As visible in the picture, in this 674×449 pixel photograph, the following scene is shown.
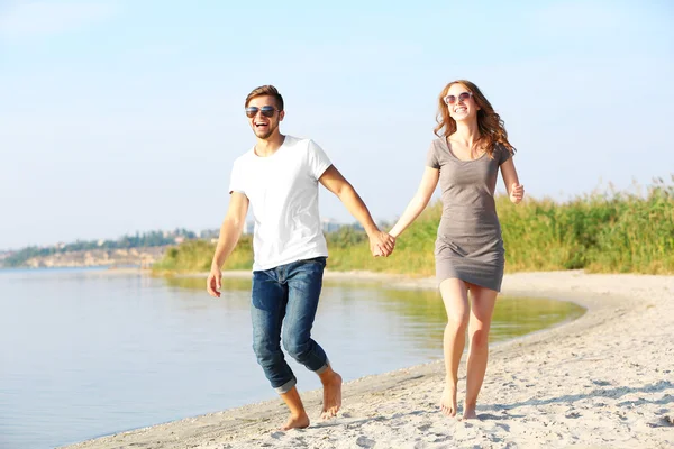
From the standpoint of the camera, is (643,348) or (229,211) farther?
(643,348)

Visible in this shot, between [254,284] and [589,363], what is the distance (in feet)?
12.7

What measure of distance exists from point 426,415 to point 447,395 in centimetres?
37

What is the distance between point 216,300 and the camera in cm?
2272

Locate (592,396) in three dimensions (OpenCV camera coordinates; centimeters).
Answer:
(169, 114, 632)

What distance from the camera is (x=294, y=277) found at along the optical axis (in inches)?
208

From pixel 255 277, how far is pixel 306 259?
35 cm

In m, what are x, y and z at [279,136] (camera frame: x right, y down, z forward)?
(-0.33, -0.50, 5.45)

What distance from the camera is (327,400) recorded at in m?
5.93

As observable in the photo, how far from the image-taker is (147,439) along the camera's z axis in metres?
6.82

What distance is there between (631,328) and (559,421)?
6.15m

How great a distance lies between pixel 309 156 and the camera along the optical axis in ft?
17.5

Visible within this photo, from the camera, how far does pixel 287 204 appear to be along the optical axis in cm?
526

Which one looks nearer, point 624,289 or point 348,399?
point 348,399

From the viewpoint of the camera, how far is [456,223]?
548cm

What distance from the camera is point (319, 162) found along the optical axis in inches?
210

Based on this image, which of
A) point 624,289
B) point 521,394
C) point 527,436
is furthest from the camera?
point 624,289

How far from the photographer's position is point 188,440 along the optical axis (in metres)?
6.50

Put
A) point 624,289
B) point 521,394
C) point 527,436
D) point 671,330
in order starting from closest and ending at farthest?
point 527,436, point 521,394, point 671,330, point 624,289

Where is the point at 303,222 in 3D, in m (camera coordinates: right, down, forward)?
(-0.18, -0.01, 5.30)

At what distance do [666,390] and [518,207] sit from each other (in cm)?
1863

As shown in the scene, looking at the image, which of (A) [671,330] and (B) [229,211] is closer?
(B) [229,211]

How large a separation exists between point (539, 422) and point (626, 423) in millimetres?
475
